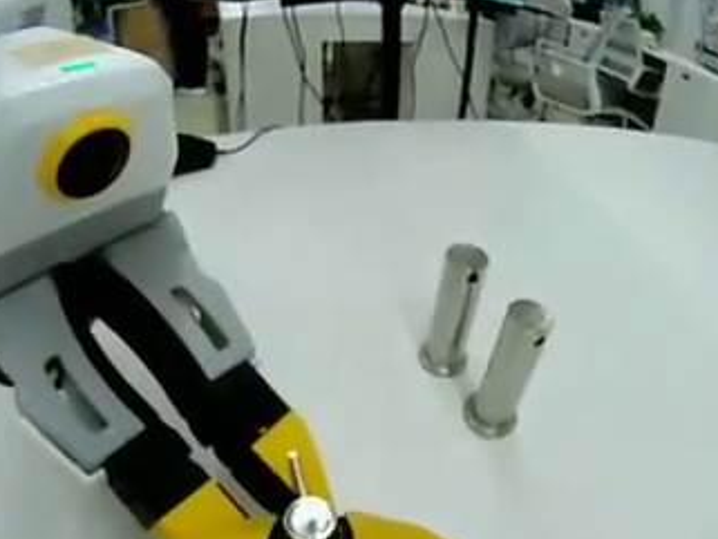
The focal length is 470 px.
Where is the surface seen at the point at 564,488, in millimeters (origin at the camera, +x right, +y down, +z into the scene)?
(95, 94, 181)

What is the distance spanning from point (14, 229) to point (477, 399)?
0.193 metres

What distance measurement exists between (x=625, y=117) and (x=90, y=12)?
527.1cm

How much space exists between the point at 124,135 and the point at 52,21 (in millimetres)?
4591

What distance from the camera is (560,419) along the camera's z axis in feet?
0.700

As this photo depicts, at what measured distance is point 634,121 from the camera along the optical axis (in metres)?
3.180

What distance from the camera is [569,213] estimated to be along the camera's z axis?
39.0cm

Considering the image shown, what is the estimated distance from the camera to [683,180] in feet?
1.689

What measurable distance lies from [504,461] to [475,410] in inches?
1.11

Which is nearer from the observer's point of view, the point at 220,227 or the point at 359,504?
the point at 359,504

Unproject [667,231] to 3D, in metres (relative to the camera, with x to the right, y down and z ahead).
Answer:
(0.301, -0.042, 0.389)

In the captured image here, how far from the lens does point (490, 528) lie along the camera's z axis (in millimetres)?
166

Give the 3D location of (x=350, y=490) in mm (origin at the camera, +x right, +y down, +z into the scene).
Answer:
(-2, 90, 178)

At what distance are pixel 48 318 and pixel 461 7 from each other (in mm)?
2230

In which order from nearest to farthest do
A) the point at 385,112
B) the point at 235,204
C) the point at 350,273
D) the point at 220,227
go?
the point at 350,273 < the point at 220,227 < the point at 235,204 < the point at 385,112

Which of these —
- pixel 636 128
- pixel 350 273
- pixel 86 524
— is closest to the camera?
pixel 86 524

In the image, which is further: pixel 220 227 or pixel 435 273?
pixel 220 227

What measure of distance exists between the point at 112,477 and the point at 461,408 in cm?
16.2

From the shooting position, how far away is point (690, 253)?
0.361 metres

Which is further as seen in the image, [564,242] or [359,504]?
[564,242]

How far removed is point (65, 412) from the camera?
0.347 feet

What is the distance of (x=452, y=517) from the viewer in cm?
17.0

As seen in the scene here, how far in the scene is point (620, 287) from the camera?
308 mm
